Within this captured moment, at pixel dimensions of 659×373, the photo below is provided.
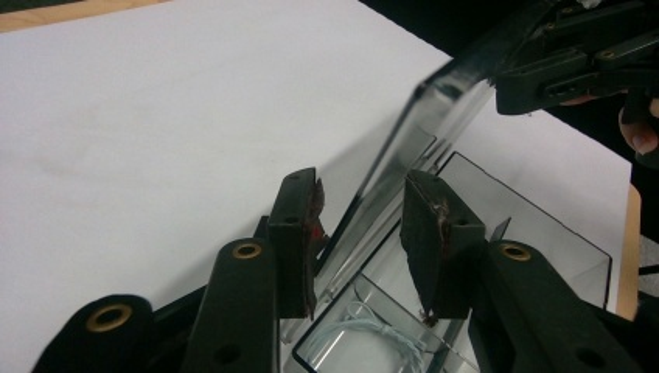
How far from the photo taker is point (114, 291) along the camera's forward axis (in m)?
0.174

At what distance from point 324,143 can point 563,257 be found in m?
0.197

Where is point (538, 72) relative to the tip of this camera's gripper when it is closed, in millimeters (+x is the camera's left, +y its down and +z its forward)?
(-93, -64, 51)

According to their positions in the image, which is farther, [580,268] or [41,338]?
[580,268]

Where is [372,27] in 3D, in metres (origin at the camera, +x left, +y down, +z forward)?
(-0.057, -0.215, 0.453)

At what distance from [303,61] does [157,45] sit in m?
0.140

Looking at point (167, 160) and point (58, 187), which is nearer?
point (58, 187)

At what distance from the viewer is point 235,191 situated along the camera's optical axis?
0.761 feet

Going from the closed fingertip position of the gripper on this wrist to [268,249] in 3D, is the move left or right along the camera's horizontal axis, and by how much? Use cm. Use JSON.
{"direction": "left", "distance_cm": 2.3}

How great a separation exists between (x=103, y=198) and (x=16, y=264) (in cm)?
5.2

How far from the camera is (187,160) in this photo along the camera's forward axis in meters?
0.239

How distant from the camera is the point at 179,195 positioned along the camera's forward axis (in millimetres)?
220

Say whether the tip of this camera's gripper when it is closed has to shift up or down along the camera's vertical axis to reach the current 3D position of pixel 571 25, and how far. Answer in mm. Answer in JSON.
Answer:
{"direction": "up", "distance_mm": 100}

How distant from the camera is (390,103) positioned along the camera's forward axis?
347 millimetres

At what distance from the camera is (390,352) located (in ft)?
0.617

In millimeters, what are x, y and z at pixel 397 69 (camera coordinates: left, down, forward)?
(-79, -138, 396)

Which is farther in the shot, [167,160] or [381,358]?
[167,160]

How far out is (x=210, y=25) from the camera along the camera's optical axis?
35.7 cm

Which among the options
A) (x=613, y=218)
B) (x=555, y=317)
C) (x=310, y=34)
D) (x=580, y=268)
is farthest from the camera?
(x=310, y=34)

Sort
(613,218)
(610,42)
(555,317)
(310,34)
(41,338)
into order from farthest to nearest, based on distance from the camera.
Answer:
(310,34)
(613,218)
(610,42)
(41,338)
(555,317)

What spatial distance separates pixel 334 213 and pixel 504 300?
0.603ft

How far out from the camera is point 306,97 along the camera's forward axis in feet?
1.044

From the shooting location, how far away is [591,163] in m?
0.369

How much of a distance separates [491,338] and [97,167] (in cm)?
24.1

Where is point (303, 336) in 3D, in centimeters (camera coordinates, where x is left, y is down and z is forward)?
(1.1, 6.3, 14.1)

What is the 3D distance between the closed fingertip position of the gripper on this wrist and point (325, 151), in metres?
0.169

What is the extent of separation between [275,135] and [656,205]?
1.426m
